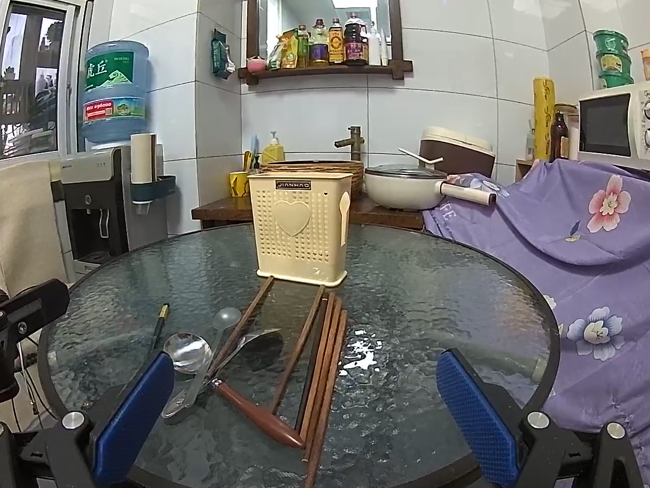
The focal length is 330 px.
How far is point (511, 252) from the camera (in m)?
0.743
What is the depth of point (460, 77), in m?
1.156
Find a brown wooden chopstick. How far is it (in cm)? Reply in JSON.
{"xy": [316, 303], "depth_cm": 41.1}
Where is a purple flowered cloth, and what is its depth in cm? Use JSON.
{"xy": [548, 222], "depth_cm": 74.1}
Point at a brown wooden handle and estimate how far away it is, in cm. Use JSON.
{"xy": [269, 425], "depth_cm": 20.7}
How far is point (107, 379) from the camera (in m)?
0.260
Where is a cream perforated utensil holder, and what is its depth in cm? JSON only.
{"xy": [301, 212], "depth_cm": 44.7}
